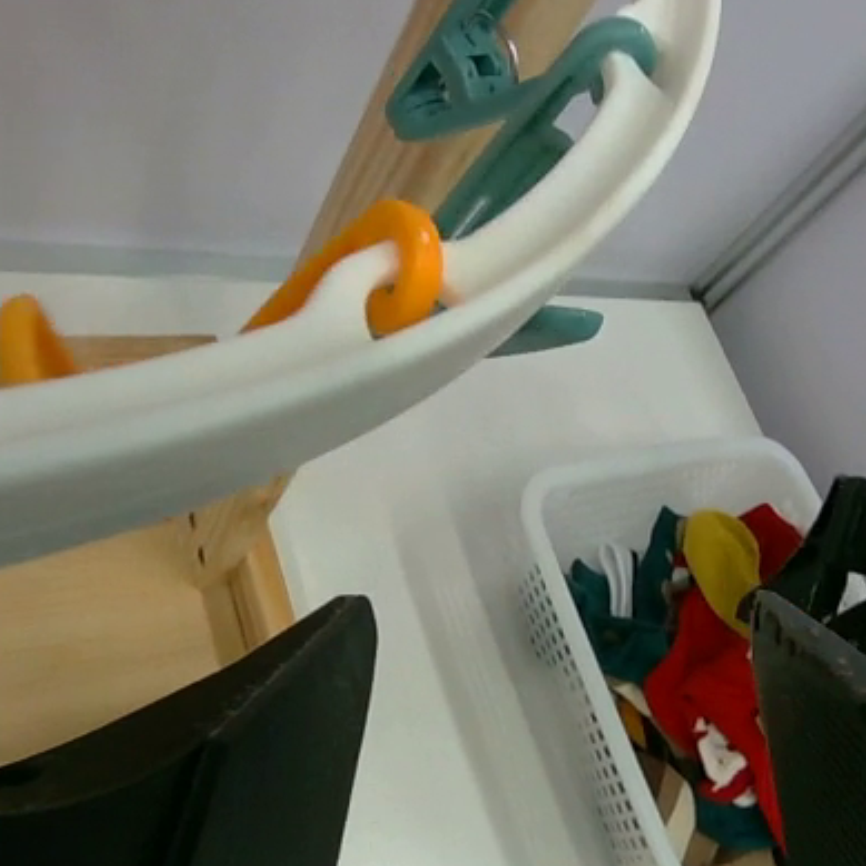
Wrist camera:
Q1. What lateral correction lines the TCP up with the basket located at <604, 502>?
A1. Roughly 3.4 centimeters right.

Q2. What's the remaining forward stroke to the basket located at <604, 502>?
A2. Roughly 29.7 centimeters.

